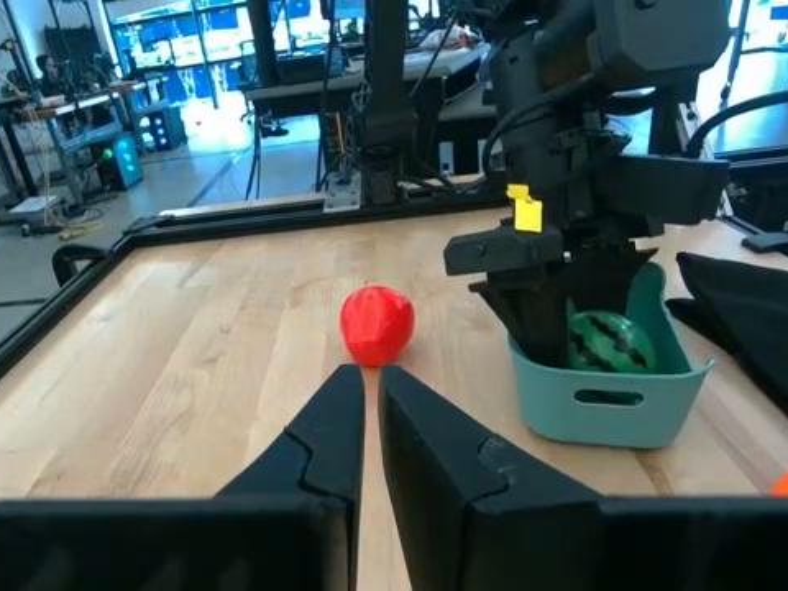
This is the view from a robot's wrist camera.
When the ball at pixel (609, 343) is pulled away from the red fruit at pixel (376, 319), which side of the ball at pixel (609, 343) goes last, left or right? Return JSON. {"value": "left"}
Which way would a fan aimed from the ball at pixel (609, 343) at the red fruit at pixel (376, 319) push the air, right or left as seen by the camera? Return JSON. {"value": "left"}
